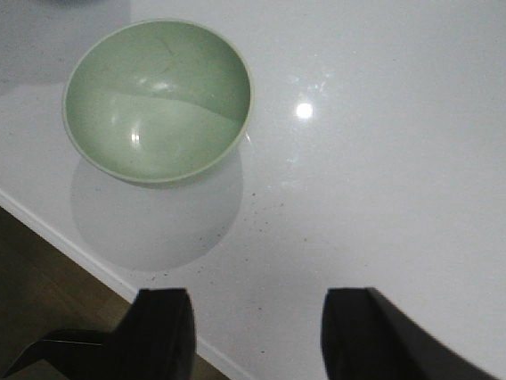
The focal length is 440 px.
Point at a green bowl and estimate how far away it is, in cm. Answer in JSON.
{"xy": [158, 97], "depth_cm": 36.2}
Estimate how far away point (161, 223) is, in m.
0.342
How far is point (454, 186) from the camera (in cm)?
35.3
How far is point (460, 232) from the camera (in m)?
0.340
